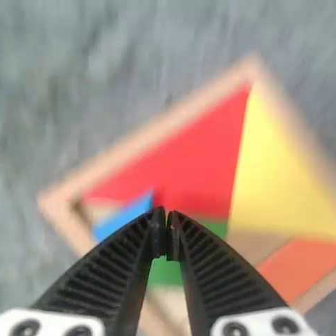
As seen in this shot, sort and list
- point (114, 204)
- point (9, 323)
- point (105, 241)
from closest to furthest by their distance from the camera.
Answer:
point (9, 323) → point (105, 241) → point (114, 204)

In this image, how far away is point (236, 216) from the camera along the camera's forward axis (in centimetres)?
16.2

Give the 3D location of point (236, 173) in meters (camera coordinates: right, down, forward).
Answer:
(0.035, 0.003, 0.162)

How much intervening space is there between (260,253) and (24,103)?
0.464 ft

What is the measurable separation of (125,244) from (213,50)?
114 mm

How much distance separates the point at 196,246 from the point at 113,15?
125mm

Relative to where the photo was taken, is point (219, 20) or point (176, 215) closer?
point (176, 215)

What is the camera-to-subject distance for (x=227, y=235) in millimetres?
162

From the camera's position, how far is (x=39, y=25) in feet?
0.525

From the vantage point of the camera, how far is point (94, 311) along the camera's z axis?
81mm

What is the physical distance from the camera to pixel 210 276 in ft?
0.300

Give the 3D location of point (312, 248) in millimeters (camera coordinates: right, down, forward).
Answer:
(76, 42, 166)

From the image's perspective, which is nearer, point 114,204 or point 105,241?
point 105,241

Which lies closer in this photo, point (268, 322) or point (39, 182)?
point (268, 322)

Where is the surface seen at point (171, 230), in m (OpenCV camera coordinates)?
(0.001, 0.023, 0.119)

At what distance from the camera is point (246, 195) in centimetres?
16.2

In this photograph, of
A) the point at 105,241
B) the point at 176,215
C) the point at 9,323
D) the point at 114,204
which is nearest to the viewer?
the point at 9,323

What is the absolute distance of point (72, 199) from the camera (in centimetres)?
15.8

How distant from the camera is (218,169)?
161mm

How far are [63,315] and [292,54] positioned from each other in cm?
16.6

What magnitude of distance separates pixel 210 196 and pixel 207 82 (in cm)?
6.0

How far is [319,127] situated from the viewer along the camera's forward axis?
0.177 meters

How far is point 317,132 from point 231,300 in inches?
5.01
